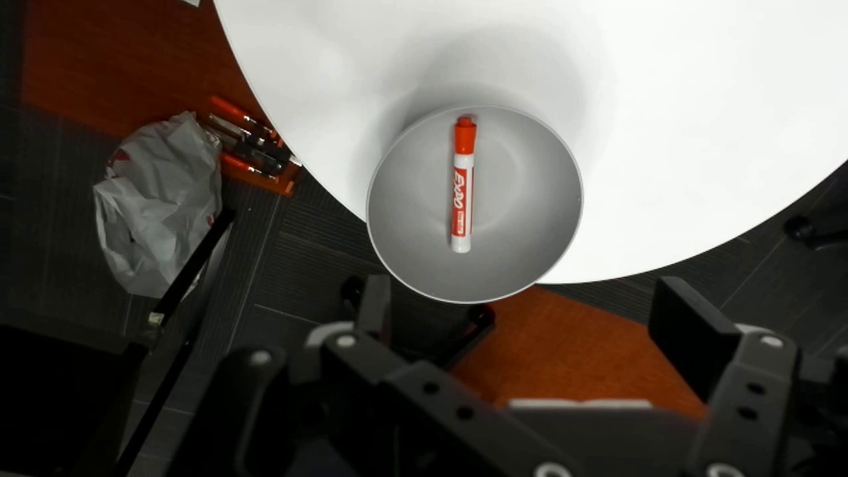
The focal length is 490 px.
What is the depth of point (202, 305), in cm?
137.5
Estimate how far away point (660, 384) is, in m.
1.834
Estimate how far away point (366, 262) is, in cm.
142.0
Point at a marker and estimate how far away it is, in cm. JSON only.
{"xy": [463, 191], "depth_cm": 41.2}
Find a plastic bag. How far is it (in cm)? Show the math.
Pixel: (159, 206)
Edges: (110, 268), (203, 128)
Apparent size = √((203 − 110)² + (268 − 128)²) = 168 px
Physical size ≈ 34.2 cm
Depth = focal length × physical size / apparent size = 490 × 34.2 / 168 = 99.8 cm
